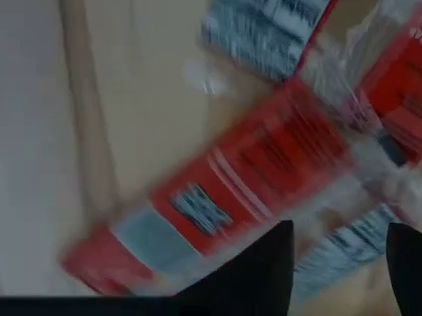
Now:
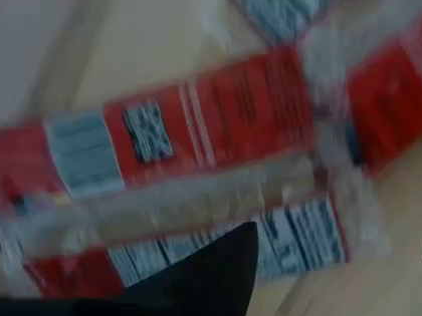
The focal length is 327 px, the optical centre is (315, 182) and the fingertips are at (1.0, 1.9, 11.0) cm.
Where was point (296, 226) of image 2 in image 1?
[362, 233]
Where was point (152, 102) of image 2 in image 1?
[193, 186]
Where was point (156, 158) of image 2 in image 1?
[219, 228]
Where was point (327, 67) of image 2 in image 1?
[338, 85]
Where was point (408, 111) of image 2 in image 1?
out of view
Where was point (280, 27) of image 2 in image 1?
[275, 60]
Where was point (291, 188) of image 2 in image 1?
[347, 208]
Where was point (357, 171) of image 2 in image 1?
[403, 167]
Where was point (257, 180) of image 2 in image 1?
[314, 213]
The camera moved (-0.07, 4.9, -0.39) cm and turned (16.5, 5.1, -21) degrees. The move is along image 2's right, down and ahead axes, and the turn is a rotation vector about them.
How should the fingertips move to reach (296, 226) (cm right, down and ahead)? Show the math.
Match in image 1: (362, 233)
Lens distortion: small
Corrected for the turn = (362, 233) rotated by (-16.5, -5.1, 21) degrees = (295, 344)
Shift in y = 344 − 226 = 118 px
Pixels from centre = 344 − 182 = 162 px
Depth = (focal length × move down − pixels from centre × move ahead) ÷ shift = (327 × 4.9 − 162 × (-0.39)) ÷ 118 = (1602.3 − (-63.18)) ÷ 118 = 1665.48 ÷ 118 = 14.1 cm
Right of the camera = (x − centre x) × depth ÷ focal length = (296 − 315) × 14.1 ÷ 327 = -0.8 cm
Down from the camera = (y − centre y) × depth ÷ focal length = (226 − 182) × 14.1 ÷ 327 = 1.9 cm
Offset = (right, down, depth) − fingertips = (-0.8, 1.9, 14.1) − (1.0, 1.9, 11.0) = (-1.8, 0.0, 3.1) cm
Would closing now pinch that exact spot? no
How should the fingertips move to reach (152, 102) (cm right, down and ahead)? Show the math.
Match in image 1: (193, 186)
Lens distortion: small
Corrected for the turn = (193, 186) rotated by (-16.5, -5.1, 21) degrees = (145, 229)
Shift in y = 229 − 102 = 127 px
Pixels from centre = 229 − 182 = 47 px
Depth = (focal length × move down − pixels from centre × move ahead) ÷ shift = (327 × 4.9 − 47 × (-0.39)) ÷ 127 = (1602.3 − (-18.33)) ÷ 127 = 1620.63 ÷ 127 = 12.8 cm
Right of the camera = (x − centre x) × depth ÷ focal length = (152 − 315) × 12.8 ÷ 327 = -6.4 cm
Down from the camera = (y − centre y) × depth ÷ focal length = (102 − 182) × 12.8 ÷ 327 = -3.1 cm
Offset = (right, down, depth) − fingertips = (-6.4, -3.1, 12.8) − (1.0, 1.9, 11.0) = (-7.4, -5.0, 1.8) cm
Would closing now pinch that exact spot? no
